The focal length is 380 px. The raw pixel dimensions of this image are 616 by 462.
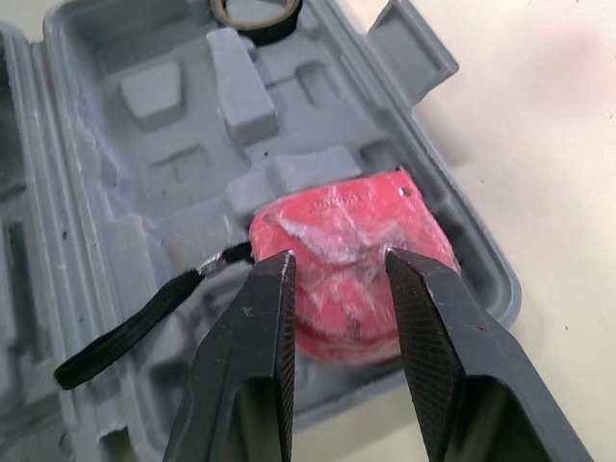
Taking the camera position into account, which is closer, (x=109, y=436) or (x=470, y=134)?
(x=109, y=436)

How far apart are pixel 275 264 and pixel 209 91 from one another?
0.10 meters

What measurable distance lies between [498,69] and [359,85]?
0.06 m

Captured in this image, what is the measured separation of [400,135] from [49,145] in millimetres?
131

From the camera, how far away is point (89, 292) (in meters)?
0.12

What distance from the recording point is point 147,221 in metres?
0.14

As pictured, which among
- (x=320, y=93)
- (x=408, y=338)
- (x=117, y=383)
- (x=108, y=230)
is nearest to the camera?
(x=408, y=338)

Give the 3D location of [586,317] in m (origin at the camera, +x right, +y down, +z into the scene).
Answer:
(0.087, 0.027, 0.119)

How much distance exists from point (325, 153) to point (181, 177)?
57 mm

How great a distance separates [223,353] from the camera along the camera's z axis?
61 mm

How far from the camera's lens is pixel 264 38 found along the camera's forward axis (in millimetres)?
165

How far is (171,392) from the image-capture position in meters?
0.11

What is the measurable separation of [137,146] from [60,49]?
61mm

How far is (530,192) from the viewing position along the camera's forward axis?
13.7cm

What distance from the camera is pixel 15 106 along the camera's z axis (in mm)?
144

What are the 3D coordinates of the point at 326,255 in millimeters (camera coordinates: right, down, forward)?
(4, 7, 108)

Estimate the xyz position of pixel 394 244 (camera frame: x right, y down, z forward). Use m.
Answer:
(0.024, 0.004, 0.110)

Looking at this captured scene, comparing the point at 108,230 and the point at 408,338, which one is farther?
the point at 108,230

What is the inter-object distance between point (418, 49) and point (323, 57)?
0.136 feet

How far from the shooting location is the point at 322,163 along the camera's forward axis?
0.442ft

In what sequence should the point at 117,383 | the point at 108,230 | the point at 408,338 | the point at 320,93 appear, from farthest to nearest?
the point at 320,93 > the point at 108,230 > the point at 117,383 > the point at 408,338

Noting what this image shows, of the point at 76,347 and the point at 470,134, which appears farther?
the point at 470,134

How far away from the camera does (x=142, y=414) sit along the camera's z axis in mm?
105
